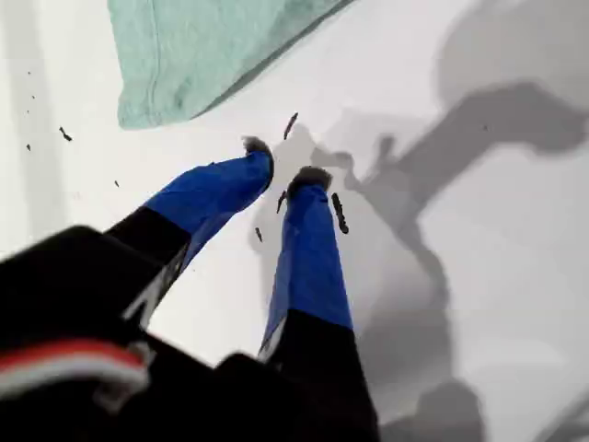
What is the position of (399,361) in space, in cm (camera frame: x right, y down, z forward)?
(4.2, 5.4, 17.5)

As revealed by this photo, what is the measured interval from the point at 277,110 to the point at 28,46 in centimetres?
15.5

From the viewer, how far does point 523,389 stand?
0.511 ft

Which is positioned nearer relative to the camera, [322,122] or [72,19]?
[322,122]

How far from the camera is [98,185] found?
0.772ft

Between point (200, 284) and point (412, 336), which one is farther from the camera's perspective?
point (200, 284)

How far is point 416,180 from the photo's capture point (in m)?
0.159

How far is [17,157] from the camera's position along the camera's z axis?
0.860 ft

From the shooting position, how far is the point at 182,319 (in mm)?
225

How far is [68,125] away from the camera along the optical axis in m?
0.237

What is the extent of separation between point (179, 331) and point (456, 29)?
0.587ft

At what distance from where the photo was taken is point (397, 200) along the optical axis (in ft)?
0.538

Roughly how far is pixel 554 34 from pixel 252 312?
15.2 cm

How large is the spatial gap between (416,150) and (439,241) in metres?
0.033

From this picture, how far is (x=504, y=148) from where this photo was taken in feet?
0.475

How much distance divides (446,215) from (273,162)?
0.070 m

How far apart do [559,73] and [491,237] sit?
0.175 feet

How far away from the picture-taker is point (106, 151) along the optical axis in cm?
22.8

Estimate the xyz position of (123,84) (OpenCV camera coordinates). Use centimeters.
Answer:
(-7.8, -6.4, 21.1)

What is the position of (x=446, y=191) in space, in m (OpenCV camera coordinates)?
(0.053, -0.010, 0.155)
